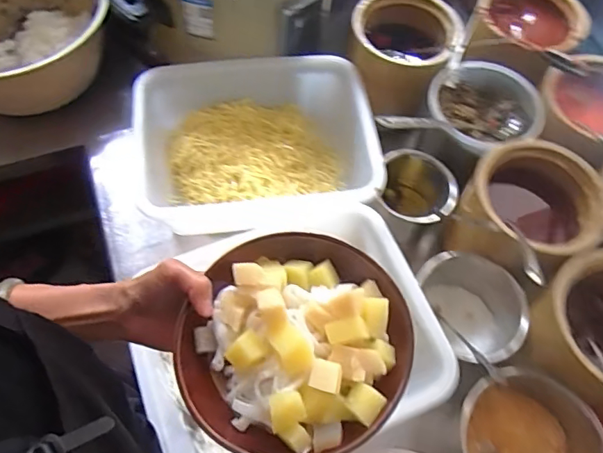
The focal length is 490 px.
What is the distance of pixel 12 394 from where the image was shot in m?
0.256

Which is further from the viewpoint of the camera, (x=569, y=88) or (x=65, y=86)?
(x=65, y=86)

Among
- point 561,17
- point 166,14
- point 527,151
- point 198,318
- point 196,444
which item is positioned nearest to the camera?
point 198,318

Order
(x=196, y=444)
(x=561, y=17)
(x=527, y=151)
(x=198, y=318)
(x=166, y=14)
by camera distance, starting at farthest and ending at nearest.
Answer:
(x=561, y=17), (x=166, y=14), (x=527, y=151), (x=196, y=444), (x=198, y=318)

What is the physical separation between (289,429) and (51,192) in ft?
2.839

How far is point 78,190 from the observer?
1055 millimetres

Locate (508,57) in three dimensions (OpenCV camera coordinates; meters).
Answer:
(0.304, -0.249, 0.718)

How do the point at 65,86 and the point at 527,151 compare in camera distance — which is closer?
the point at 527,151

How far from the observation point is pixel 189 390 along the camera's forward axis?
1.230 feet

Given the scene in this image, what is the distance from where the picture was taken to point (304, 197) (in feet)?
2.138

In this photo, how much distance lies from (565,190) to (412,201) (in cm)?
22.0

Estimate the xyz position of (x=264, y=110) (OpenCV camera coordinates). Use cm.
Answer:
(-6.2, -19.3, 81.3)

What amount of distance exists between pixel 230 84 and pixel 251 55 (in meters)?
0.057

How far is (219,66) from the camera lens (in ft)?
2.460

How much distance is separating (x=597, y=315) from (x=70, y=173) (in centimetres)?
95.9

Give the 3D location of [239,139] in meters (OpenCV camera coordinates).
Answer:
(-0.098, -0.136, 0.769)

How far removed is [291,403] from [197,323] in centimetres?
10.4

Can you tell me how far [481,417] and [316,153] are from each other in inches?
17.83

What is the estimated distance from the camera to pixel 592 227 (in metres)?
0.591

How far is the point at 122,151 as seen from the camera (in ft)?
3.072

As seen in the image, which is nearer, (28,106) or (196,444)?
(196,444)

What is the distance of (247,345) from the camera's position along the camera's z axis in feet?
1.233

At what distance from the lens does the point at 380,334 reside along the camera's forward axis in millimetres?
396
